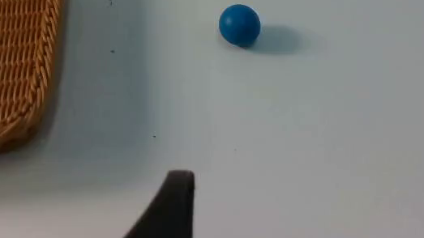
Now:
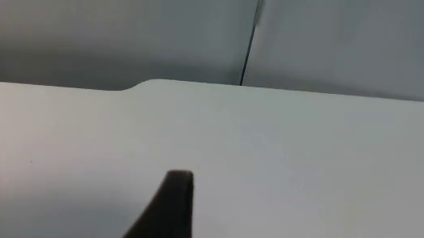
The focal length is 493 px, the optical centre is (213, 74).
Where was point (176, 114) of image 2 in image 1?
out of view
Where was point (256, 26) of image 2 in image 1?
out of view
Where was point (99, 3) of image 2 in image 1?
out of view
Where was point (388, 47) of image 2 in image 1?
out of view
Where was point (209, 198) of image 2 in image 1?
out of view
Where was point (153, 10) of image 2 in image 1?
out of view
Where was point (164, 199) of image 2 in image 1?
on the gripper
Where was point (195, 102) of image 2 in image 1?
out of view
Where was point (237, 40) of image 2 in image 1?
out of view
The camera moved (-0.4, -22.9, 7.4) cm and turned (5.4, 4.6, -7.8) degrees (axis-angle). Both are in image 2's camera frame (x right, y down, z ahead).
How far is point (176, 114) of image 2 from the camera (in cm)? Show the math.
Match in image 1: out of view, so can't triangulate
Depth by eye: about 65.5 cm
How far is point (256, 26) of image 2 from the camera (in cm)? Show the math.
Match in image 1: out of view, so can't triangulate
Depth by eye: about 67.4 cm
